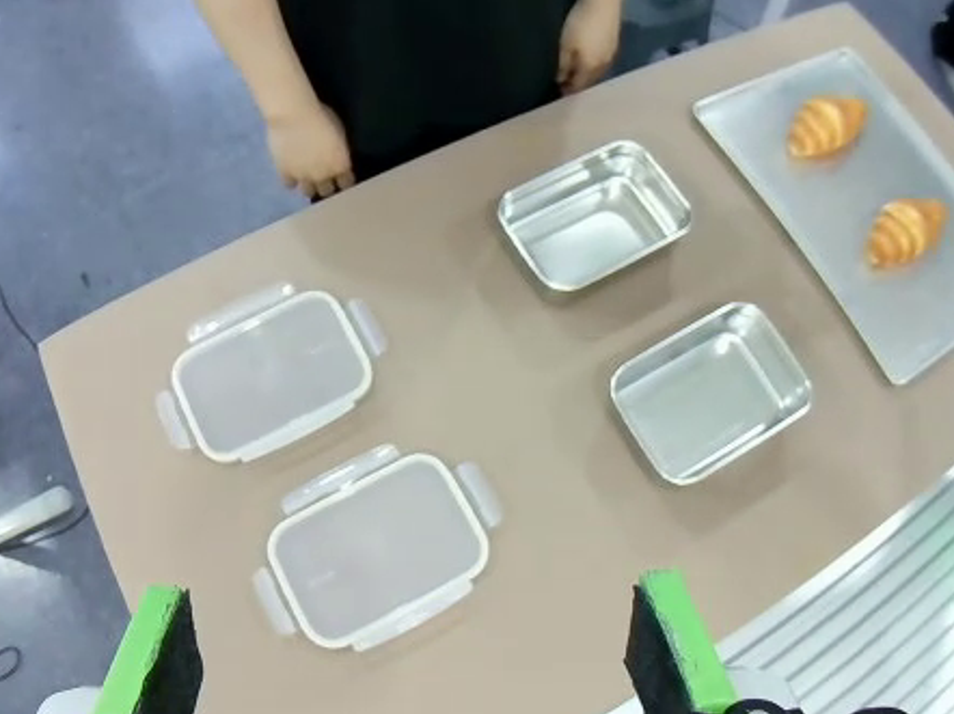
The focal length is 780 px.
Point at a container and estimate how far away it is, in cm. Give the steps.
Pixel: (378, 544)
Edge pixels: (262, 605), (491, 490)
Size in the image = sqrt((491 - 262)^2 + (605 - 490)^2) = 256 px
True size ≈ 24.0 cm
Distance = focal length * true size / size in the image = 780 * 24.0 / 256 = 73.1 cm
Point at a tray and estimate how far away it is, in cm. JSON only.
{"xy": [916, 311], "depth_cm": 77.3}
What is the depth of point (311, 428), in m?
0.74
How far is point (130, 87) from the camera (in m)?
2.01
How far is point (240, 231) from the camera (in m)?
1.84
